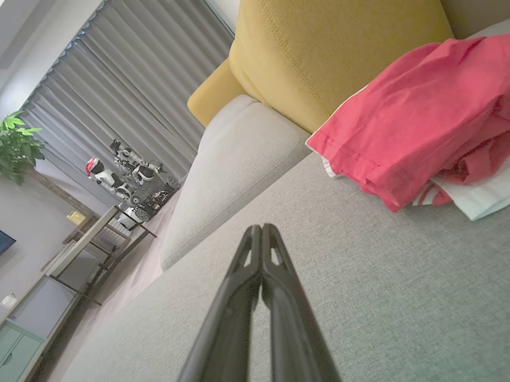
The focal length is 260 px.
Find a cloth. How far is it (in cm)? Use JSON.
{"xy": [432, 122], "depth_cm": 17.7}
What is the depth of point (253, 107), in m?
1.41
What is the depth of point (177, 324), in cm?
32.9
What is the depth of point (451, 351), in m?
0.14
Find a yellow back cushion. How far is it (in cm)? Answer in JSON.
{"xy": [314, 46], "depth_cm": 47.7}
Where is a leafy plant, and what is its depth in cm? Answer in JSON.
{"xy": [2, 142], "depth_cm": 264.4}
